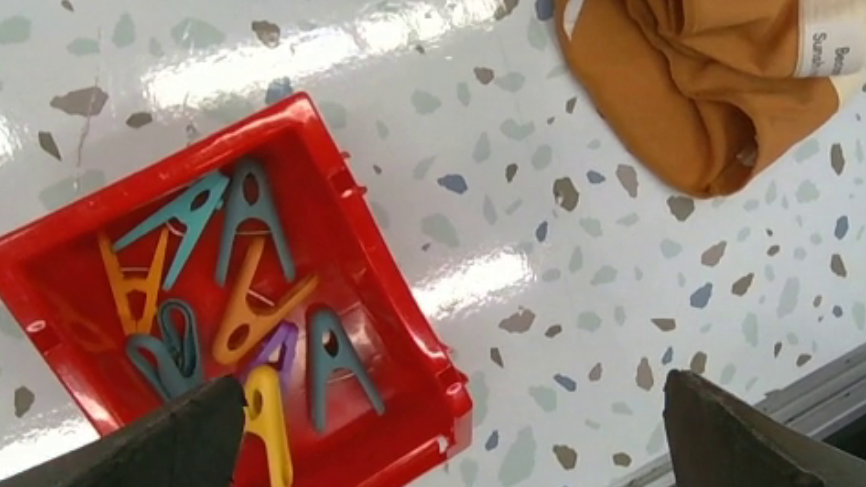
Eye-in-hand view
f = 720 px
- If you cut the photo in half but wanted to keep the garment at (716,21), which half would you throw away, left or right?
- left
- If the centre marker had to be moved to sit on the garment at (716,21), should the marker go right or left?
- right
